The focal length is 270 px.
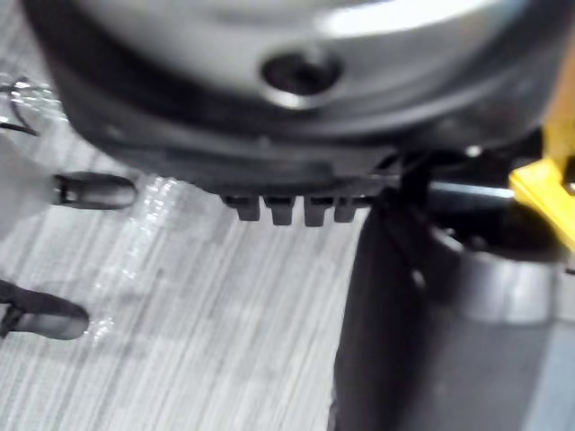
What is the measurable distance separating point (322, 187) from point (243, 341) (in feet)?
2.26

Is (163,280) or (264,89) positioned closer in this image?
(264,89)

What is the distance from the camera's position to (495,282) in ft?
0.14

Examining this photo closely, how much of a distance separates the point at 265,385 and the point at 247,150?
2.574ft

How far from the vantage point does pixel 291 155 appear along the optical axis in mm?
51

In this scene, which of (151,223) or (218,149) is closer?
(218,149)

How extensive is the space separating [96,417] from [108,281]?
0.30m

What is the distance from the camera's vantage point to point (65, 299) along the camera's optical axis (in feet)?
1.80

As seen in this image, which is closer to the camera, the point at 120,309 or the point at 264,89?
the point at 264,89

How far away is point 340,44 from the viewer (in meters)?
0.04

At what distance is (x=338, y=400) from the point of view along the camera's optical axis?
0.251 feet

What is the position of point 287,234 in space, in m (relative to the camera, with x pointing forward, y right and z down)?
(0.676, -0.031, 0.014)

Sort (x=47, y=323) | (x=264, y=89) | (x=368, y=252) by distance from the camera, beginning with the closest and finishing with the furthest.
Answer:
(x=264, y=89) → (x=368, y=252) → (x=47, y=323)

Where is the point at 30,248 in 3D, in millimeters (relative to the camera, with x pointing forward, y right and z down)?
(523, -529, 37)

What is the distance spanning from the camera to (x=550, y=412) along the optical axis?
5.4cm

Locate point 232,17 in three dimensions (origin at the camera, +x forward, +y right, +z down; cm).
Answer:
(3.7, -0.9, -2.9)

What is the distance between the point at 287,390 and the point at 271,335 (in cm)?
16.6

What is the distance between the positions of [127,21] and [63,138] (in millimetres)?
679

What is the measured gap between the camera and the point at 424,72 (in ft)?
0.13

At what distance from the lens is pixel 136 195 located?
0.56 meters

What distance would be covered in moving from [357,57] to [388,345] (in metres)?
0.05

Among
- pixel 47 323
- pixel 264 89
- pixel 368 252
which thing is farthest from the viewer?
pixel 47 323

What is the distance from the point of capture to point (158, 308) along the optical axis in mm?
603
